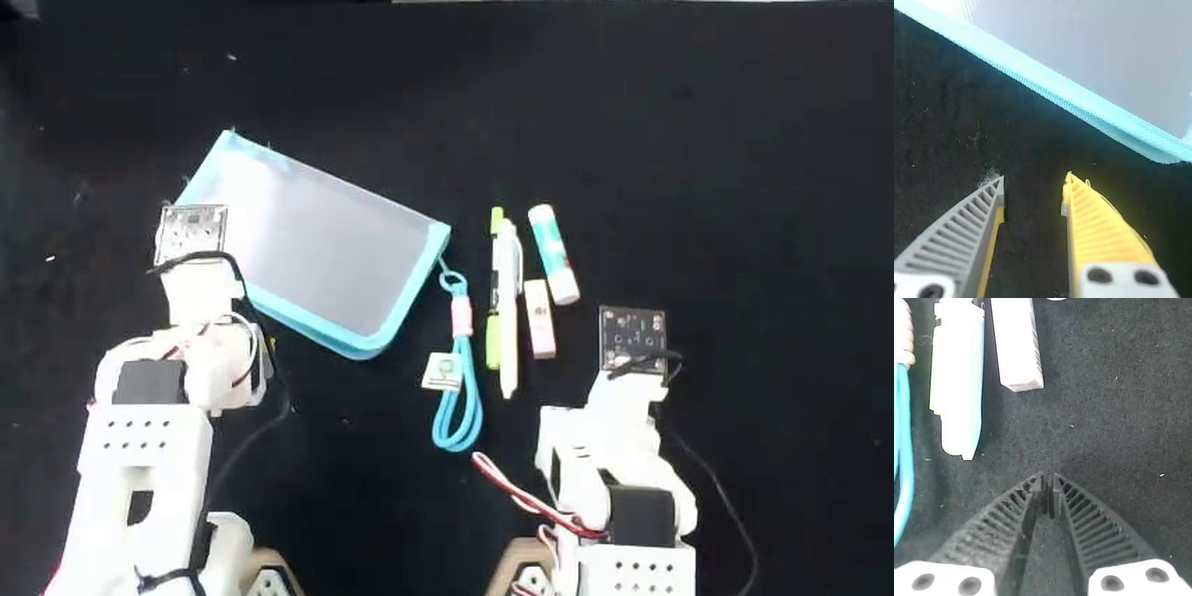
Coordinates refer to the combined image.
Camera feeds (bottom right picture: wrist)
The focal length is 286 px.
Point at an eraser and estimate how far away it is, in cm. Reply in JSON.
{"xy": [1016, 340], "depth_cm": 13.6}
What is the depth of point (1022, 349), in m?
0.135
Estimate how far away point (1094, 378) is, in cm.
14.2
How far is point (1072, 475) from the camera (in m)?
0.142
